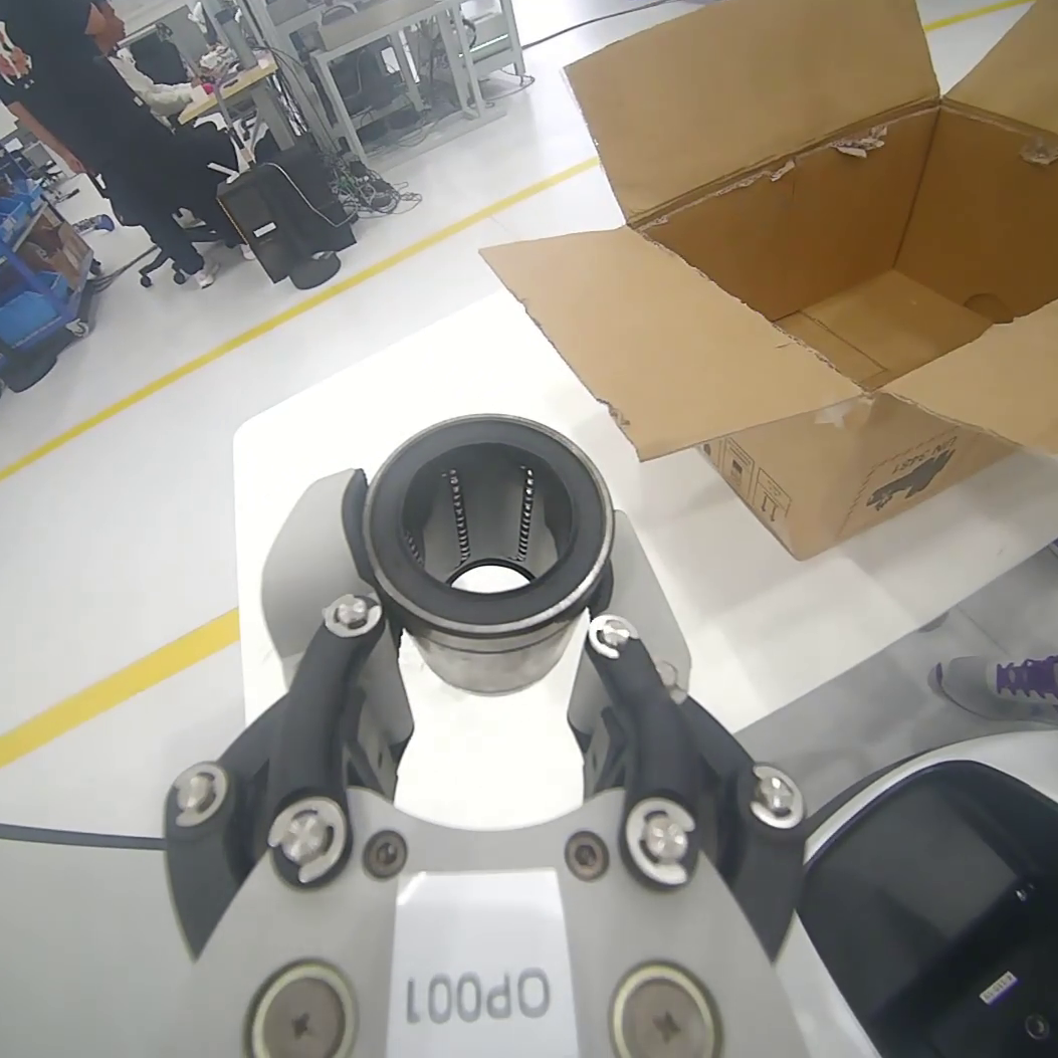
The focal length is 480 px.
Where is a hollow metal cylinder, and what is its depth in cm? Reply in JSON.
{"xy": [474, 492], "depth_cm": 12.4}
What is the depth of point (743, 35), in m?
0.33
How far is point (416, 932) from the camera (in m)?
0.05
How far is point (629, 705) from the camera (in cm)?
8.1
